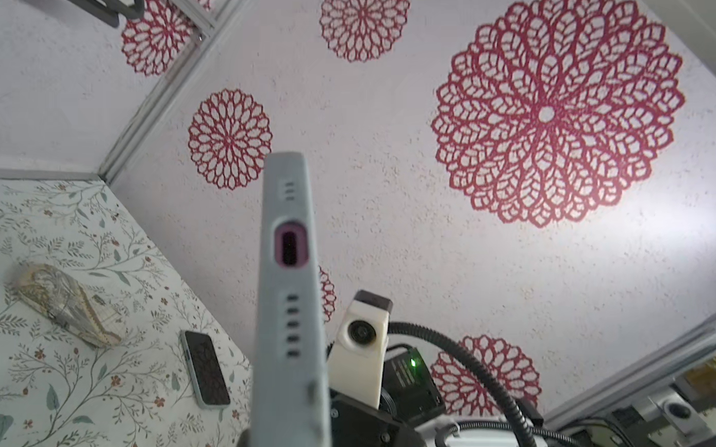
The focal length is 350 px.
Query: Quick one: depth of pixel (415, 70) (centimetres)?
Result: The z-distance from the camera to pixel (415, 70) is 72.8 cm.
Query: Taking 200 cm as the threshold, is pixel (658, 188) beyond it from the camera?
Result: No.
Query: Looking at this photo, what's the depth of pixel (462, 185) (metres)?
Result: From where the picture was taken, pixel (462, 185) is about 0.746 m away.
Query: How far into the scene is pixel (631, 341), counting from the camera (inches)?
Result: The range from the camera to pixel (631, 341) is 29.9 in.
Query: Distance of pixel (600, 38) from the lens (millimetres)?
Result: From where the picture was taken, pixel (600, 38) is about 711 mm away.
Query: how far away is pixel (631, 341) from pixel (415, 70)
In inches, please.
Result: A string stretched from pixel (415, 70) to pixel (631, 341) would measure 24.8 in.
